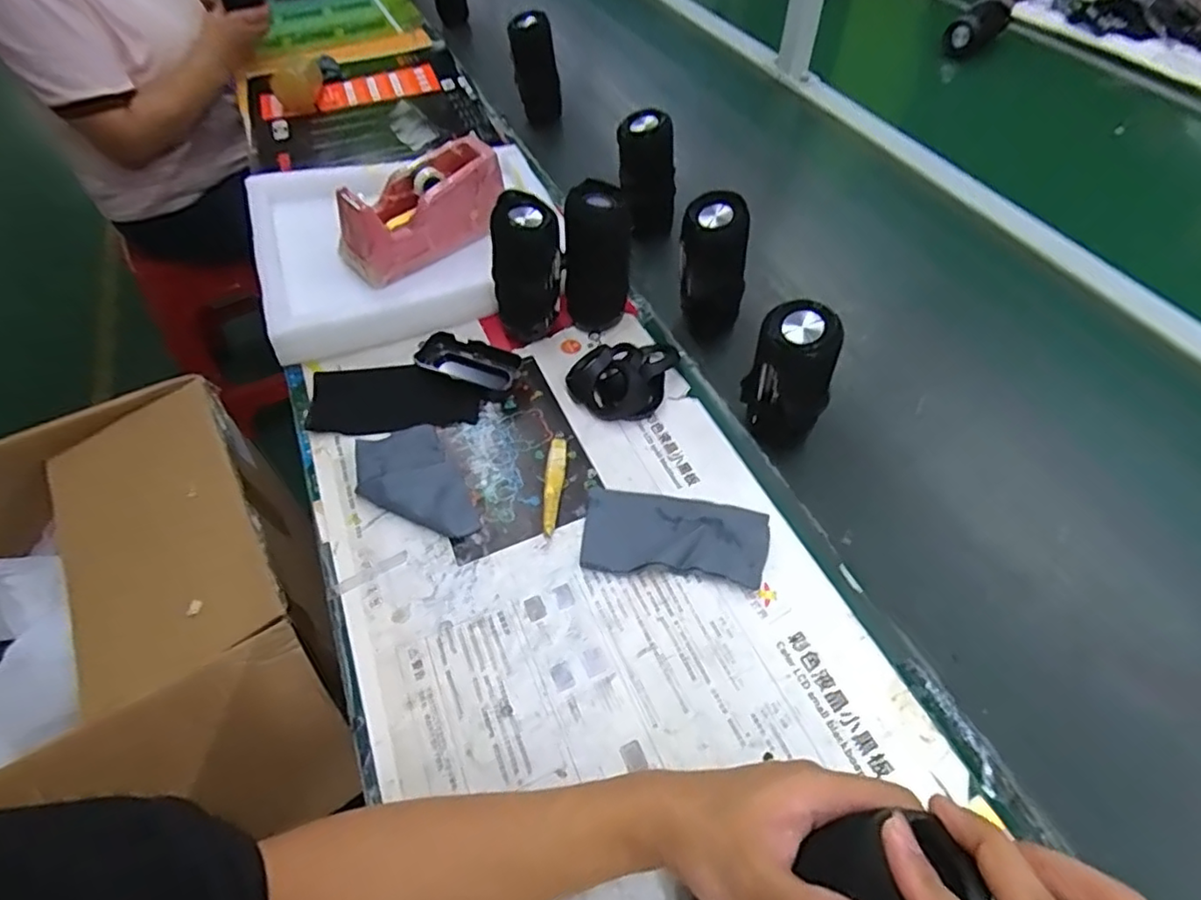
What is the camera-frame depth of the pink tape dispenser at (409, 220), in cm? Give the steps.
Opposite edges: (338, 247), (502, 176)
Actual size parallel to the image plane ≈ 21.3 cm
Size in pixels = √((502 − 338)² + (247 − 176)²) = 179 px
Focal length ≈ 620 px
Depth = focal length × actual size ÷ size in pixels = 620 × 21.3 ÷ 179 = 73.8 cm
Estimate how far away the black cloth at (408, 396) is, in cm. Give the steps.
Opposite edges: (307, 414), (490, 398)
Actual size parallel to the image plane ≈ 18.8 cm
Size in pixels = √((490 − 307)² + (414 − 398)²) = 184 px
Depth = focal length × actual size ÷ size in pixels = 620 × 18.8 ÷ 184 = 63.3 cm
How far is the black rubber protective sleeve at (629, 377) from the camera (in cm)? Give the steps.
Opposite edges: (565, 382), (664, 382)
Actual size parallel to the image plane ≈ 10.0 cm
Size in pixels = 664 − 565 = 99 px
Depth = focal length × actual size ÷ size in pixels = 620 × 10.0 ÷ 99 = 62.6 cm
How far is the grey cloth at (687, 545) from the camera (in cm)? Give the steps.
Opposite edges: (584, 526), (769, 549)
Actual size parallel to the image plane ≈ 15.9 cm
Size in pixels = √((769 − 584)² + (549 − 526)²) = 186 px
Depth = focal length × actual size ÷ size in pixels = 620 × 15.9 ÷ 186 = 53.0 cm
